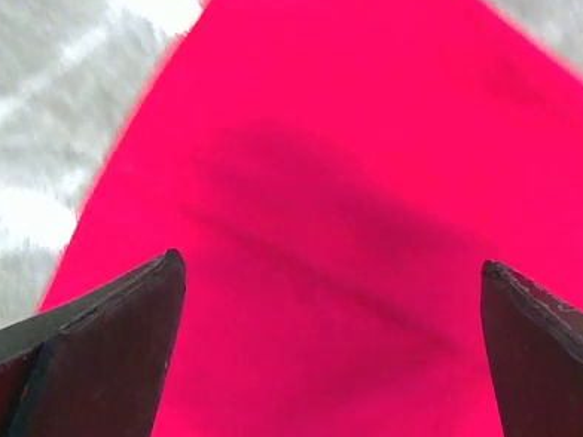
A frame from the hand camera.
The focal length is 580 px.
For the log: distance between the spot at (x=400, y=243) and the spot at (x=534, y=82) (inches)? About 3.5 in.
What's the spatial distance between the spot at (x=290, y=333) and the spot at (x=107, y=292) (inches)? About 5.3 in.
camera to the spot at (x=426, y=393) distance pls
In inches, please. Close to 10.1 in.
